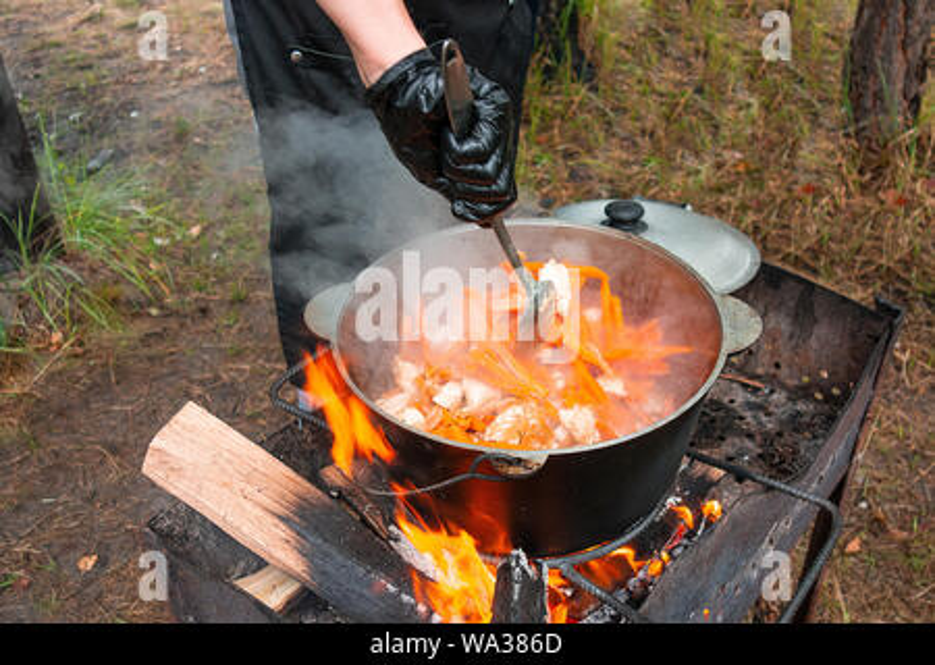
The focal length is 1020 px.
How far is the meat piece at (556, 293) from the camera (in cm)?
93.1
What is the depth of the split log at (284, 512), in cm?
91.3
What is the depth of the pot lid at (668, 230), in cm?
111.6
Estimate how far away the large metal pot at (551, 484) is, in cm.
85.2
